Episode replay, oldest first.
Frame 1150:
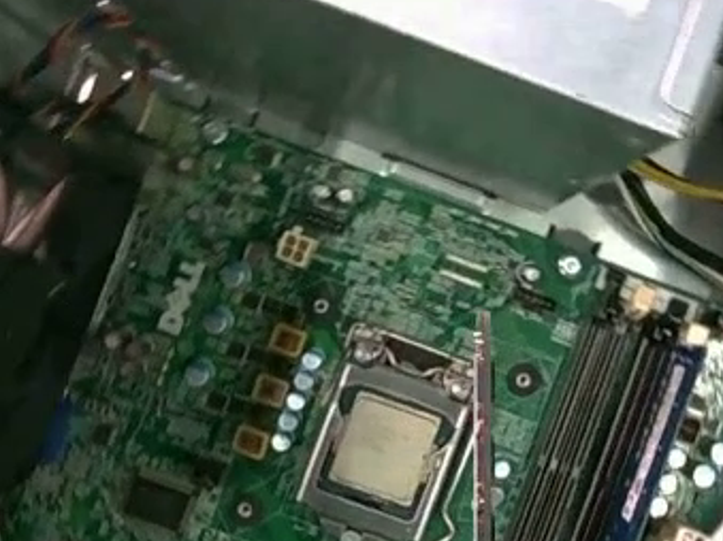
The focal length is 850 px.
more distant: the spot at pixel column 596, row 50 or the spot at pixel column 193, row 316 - The spot at pixel column 193, row 316.
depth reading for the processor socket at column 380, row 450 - 28.9 cm.
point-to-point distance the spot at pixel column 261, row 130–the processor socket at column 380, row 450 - 11.8 cm.
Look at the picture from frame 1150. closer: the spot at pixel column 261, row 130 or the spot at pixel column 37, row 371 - The spot at pixel column 37, row 371.
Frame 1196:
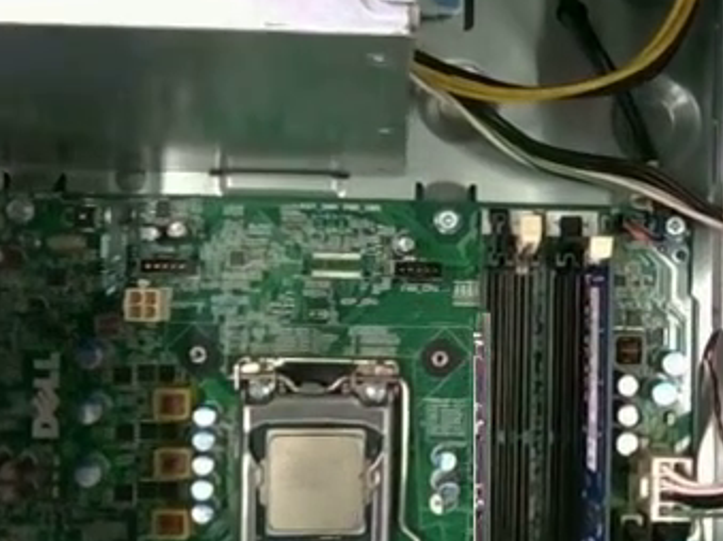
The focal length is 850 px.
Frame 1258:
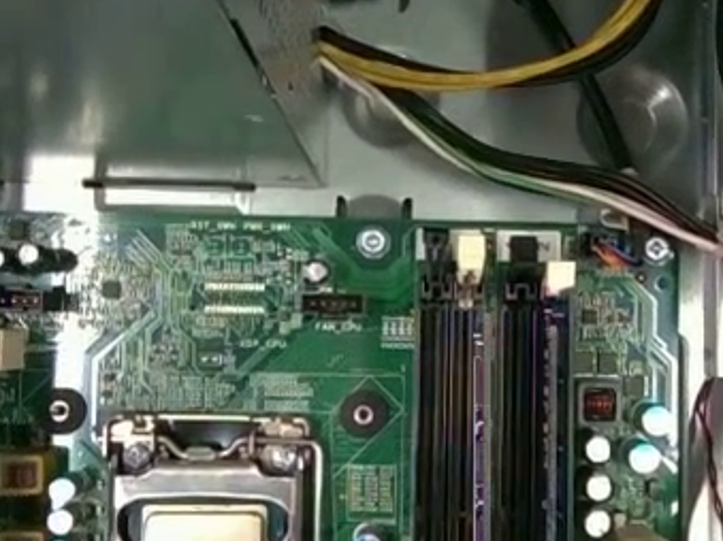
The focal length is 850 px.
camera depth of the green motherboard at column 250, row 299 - 21.7 cm.
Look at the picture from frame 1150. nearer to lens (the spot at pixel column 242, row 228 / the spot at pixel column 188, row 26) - The spot at pixel column 188, row 26.
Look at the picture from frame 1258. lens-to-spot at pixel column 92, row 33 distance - 10.8 cm.
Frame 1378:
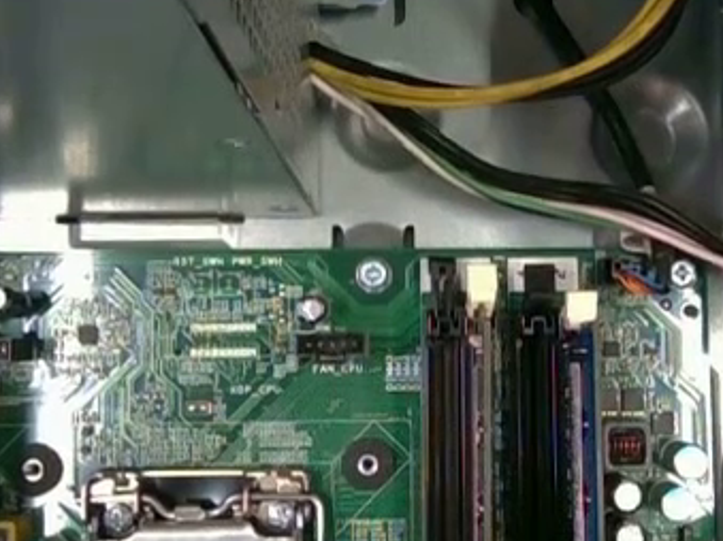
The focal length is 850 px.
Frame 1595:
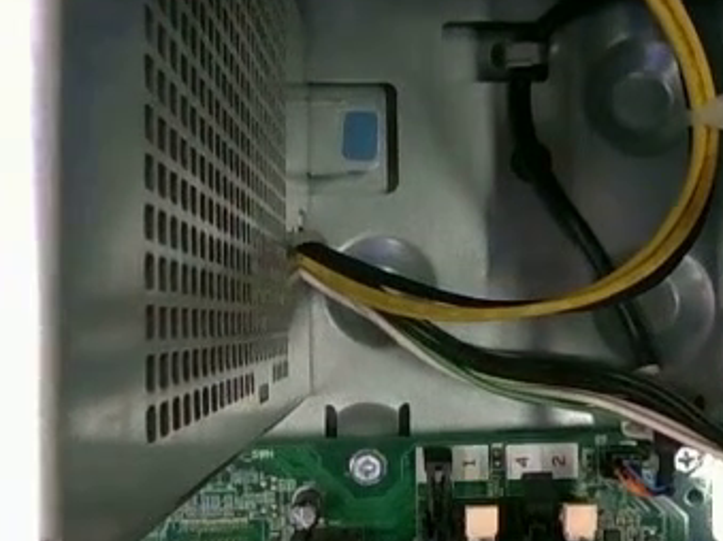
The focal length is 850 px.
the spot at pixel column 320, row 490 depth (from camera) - 19.1 cm.
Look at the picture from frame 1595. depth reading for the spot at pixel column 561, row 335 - 20.1 cm.
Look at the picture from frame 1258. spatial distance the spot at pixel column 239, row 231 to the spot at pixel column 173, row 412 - 4.8 cm.
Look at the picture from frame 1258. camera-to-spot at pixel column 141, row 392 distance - 21.6 cm.
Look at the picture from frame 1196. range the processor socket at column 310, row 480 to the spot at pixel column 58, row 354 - 8.8 cm.
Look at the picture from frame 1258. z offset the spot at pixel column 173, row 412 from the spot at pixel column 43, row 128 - 5.0 cm.
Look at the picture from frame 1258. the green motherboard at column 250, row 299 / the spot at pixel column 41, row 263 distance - 5.2 cm.
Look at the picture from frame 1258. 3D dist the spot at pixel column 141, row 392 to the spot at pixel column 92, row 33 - 12.6 cm.
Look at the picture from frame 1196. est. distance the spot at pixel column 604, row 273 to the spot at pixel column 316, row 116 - 10.4 cm.
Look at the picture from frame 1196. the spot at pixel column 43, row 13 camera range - 12.9 cm.
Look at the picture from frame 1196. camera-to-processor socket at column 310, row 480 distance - 26.0 cm.
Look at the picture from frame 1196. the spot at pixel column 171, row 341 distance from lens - 26.9 cm.
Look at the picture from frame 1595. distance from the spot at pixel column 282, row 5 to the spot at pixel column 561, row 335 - 9.9 cm.
